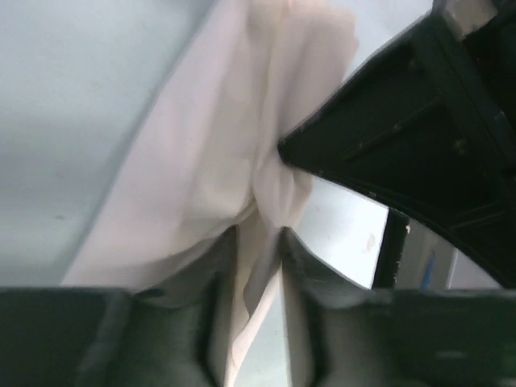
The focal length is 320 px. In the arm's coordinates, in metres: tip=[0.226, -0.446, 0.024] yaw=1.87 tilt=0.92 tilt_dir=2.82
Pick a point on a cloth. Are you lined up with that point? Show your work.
Cloth: pixel (203, 171)
Going straight down, the gripper lands at: (249, 230)
Error right in the picture ≈ -0.022 m
Error up in the picture ≈ 0.031 m
Picture right, in the arm's axes = (cos(yaw), sin(yaw)) = (cos(1.87), sin(1.87)) = (-0.295, 0.956)
Picture up, in the arm's axes = (-sin(yaw), cos(yaw)) = (-0.956, -0.295)
Move = error right · picture right + error up · picture up = -0.022 · (-0.295, 0.956) + 0.031 · (-0.956, -0.295) = (-0.023, -0.030) m
New position = tip + move = (0.226, -0.446) + (-0.023, -0.030) = (0.203, -0.476) m
Distance to move = √((-0.023)² + (-0.030)²) = 0.038 m
Lined up (within 0.02 m)? 0.038 ≥ 0.02, so no
